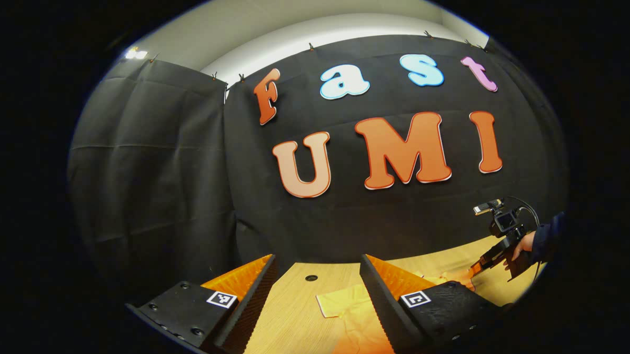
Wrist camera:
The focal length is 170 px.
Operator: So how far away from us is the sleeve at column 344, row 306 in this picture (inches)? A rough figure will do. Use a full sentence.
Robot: The sleeve at column 344, row 306 appears at a camera distance of 14 inches.
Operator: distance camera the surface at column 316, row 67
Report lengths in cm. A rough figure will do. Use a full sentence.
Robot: The distance from the camera to the surface at column 316, row 67 is 73 centimeters.
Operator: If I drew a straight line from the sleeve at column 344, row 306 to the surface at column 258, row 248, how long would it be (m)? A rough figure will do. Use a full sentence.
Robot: The surface at column 258, row 248 lies at a distance from the sleeve at column 344, row 306 of about 0.62 meters.
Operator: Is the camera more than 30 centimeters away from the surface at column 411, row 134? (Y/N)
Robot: Y
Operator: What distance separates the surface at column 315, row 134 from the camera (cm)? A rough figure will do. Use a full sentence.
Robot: The surface at column 315, row 134 has a depth from the camera of 71 centimeters.
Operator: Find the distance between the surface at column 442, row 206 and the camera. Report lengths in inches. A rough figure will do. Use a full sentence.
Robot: Looking through the camera, the surface at column 442, row 206 is about 22 inches away.
